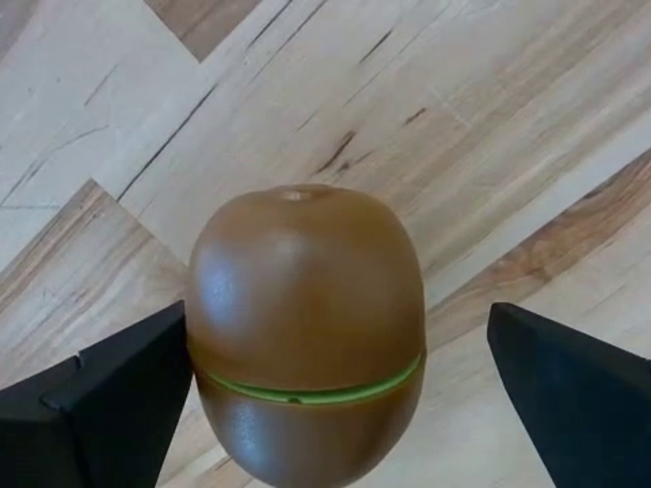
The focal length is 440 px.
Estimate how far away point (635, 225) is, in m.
0.117
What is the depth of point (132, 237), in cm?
11.4
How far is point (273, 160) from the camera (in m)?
0.109
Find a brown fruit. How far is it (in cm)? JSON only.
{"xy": [305, 297], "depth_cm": 8.2}
